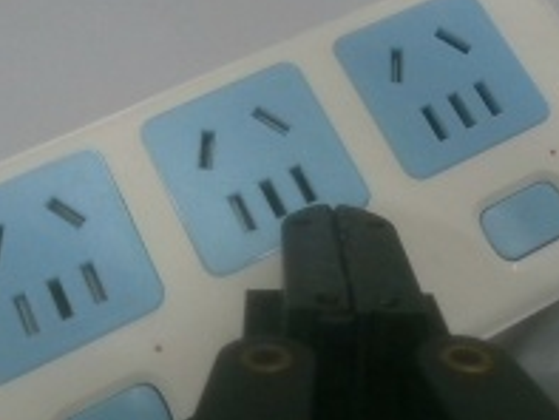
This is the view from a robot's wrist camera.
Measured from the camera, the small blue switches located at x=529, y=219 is 4.6in away.
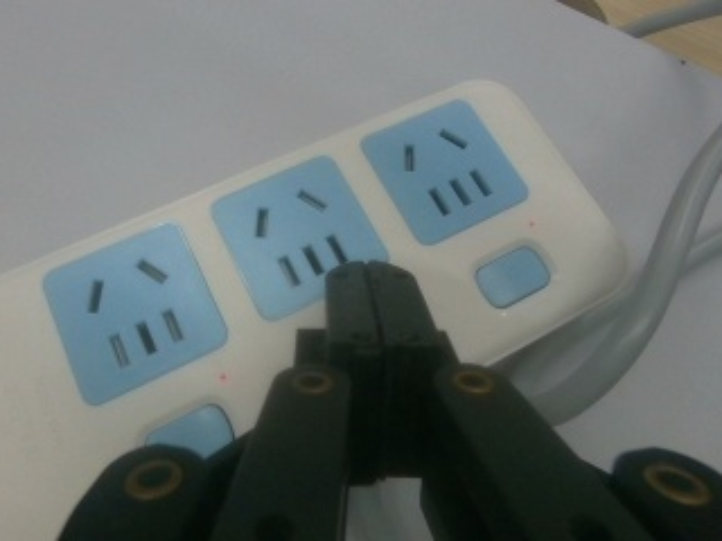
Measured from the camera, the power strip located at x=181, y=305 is 4.3in away.
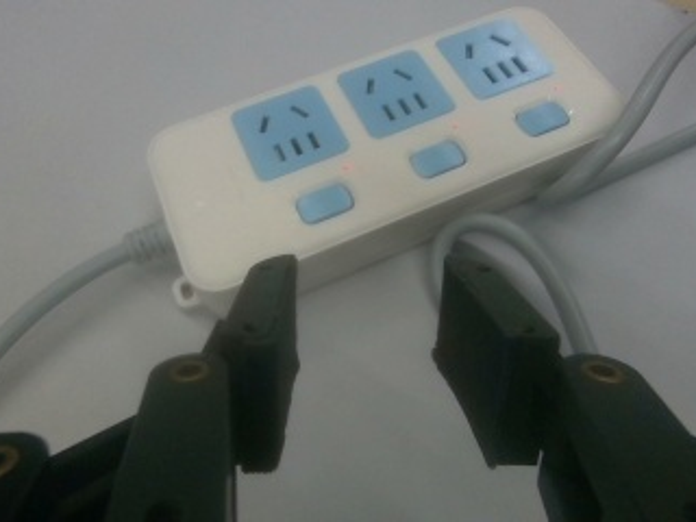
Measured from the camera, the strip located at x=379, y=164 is 6.4in away.
